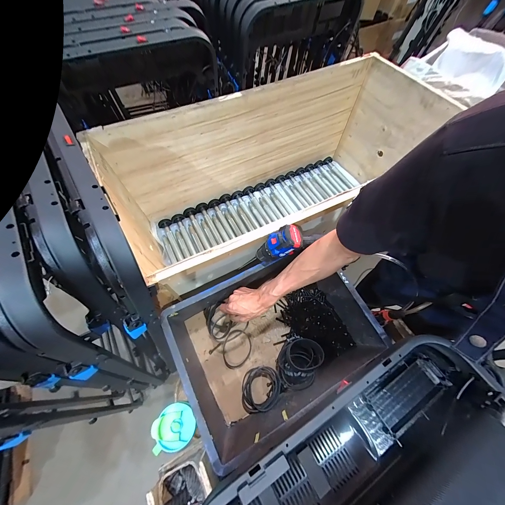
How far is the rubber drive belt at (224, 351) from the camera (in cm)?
63.6
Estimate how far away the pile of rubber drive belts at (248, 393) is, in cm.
58.7
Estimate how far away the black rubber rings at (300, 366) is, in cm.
58.0
